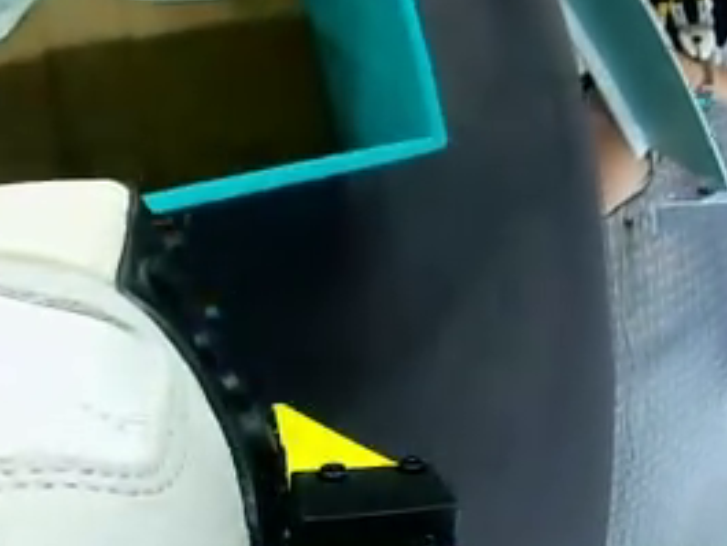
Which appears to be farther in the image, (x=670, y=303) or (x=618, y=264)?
(x=670, y=303)

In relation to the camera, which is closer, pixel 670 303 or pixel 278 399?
pixel 278 399

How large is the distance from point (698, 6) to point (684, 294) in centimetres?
138.2

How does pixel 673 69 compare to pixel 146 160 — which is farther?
pixel 673 69

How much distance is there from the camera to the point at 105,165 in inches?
14.60

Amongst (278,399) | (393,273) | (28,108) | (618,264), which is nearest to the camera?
(28,108)

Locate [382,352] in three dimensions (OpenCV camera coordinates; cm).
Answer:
(1.8, 6.8, 49.7)

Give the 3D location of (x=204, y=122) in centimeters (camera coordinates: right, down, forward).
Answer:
(-11.5, -11.1, 40.1)

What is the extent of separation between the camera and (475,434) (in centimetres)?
55.7

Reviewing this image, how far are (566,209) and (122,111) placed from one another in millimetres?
447

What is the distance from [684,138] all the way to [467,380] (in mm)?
499

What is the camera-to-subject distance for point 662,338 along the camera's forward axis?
1.96 meters

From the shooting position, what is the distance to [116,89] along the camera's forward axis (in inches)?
14.56

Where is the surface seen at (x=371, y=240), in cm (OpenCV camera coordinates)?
(0.7, -2.7, 48.2)

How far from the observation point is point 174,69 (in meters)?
0.39

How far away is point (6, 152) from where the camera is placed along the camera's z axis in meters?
0.34

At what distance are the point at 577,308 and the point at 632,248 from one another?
1.39 meters

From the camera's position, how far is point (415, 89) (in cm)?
34.3

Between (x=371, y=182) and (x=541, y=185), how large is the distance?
0.653ft

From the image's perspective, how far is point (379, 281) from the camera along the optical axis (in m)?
0.49

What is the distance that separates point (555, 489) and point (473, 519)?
123 millimetres

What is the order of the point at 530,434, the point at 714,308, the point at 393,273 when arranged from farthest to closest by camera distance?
the point at 714,308, the point at 530,434, the point at 393,273

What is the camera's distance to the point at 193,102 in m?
0.40
